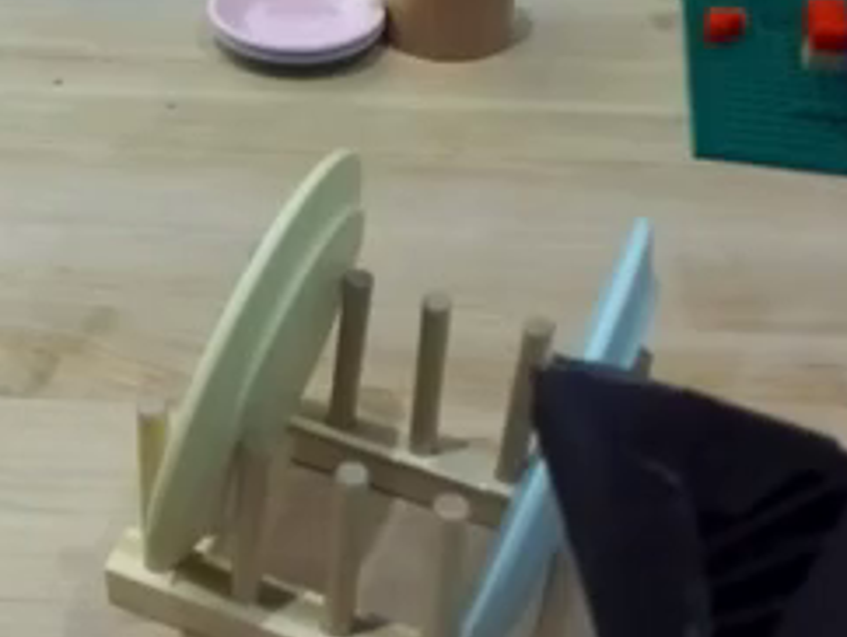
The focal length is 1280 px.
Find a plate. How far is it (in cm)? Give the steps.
Location: (285, 12)
Endpoints: (208, 10), (383, 10)
Span in the image = 383 - 208 = 175 px
Actual span ≈ 7.8 cm
Distance from the camera = focal length × actual span / span in the image = 1280 × 7.8 / 175 = 57.1 cm
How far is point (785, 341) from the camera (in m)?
0.43
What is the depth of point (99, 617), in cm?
34.3
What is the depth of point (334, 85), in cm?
55.4
